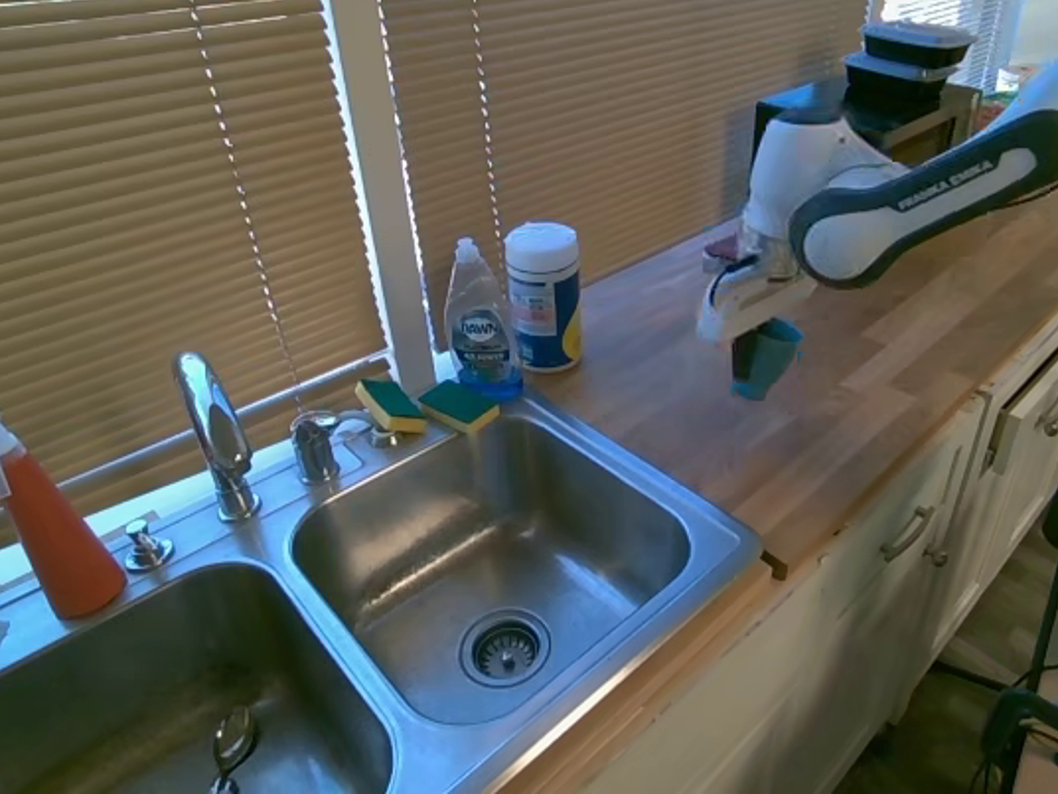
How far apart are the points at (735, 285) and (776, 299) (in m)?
0.096
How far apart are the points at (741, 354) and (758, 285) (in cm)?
12.7
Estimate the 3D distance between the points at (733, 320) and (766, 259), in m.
0.078
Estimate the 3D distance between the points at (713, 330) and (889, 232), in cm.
23.8
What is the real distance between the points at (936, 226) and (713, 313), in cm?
26.3
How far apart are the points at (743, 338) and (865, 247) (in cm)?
26.9
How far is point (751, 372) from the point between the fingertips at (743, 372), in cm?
1.3
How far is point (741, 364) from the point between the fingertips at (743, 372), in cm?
2.3
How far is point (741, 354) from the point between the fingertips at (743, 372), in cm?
3.8
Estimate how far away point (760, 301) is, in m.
0.925
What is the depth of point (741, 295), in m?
0.884
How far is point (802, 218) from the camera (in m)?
0.768
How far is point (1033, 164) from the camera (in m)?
0.662
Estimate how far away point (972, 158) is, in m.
0.678
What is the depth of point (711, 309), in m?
0.893
